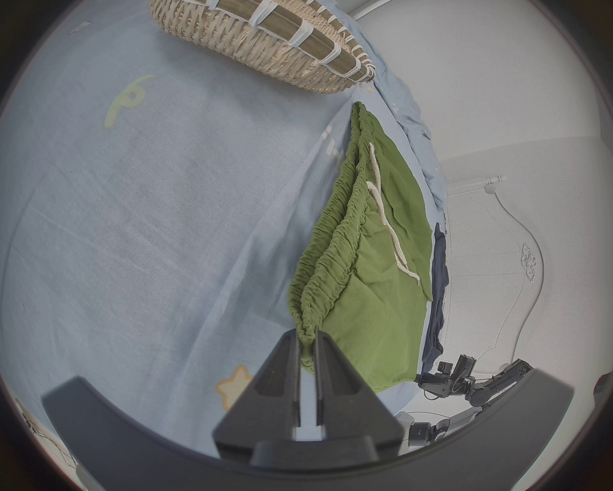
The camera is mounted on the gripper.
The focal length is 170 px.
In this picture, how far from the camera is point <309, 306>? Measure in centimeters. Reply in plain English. Point <309, 306> is at a depth of 9.9 cm.
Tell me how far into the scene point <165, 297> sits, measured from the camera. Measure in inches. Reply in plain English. In this image, the depth of point <165, 297> is roughly 2.8 in.
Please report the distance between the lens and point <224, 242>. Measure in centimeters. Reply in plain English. The camera is separated from point <224, 242> by 9.7 cm.
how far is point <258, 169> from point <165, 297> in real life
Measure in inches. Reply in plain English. The segment joining point <165, 297> and point <258, 169> has a length of 4.1 in.
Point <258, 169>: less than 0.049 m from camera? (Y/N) N
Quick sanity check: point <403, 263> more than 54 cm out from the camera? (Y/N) N
